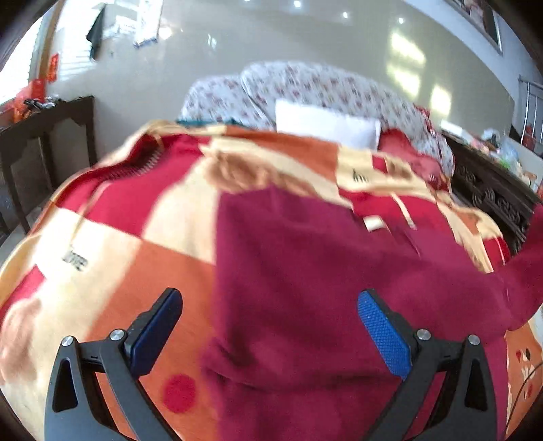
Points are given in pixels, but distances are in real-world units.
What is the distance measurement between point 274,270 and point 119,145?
1.559m

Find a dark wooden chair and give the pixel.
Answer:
(44, 142)

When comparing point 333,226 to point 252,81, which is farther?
point 252,81

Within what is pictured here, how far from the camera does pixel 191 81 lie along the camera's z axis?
2.896ft

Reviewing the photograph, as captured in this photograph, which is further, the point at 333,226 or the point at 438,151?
the point at 438,151

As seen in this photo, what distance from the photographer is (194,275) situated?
0.570 feet

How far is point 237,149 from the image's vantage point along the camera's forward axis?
0.335 meters

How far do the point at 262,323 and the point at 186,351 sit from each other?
0.065m

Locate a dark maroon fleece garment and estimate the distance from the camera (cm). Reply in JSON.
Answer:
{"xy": [305, 288], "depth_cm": 15.5}

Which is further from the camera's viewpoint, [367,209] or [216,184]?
[367,209]

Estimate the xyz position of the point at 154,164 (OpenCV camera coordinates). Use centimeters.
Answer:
(-22.2, -12.1, 34.1)

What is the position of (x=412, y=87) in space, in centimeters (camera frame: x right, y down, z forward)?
(84.6, -84.1, 80.9)

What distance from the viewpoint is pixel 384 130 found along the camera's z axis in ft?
2.313

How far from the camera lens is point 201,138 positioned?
361 mm

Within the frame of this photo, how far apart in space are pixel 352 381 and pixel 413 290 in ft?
0.341

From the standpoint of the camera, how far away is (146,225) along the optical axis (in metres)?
0.193

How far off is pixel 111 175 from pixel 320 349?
368 millimetres

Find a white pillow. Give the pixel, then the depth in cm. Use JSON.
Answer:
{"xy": [326, 121], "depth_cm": 65.1}

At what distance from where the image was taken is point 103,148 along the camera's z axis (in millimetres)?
1105

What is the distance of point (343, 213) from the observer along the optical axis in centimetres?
23.4
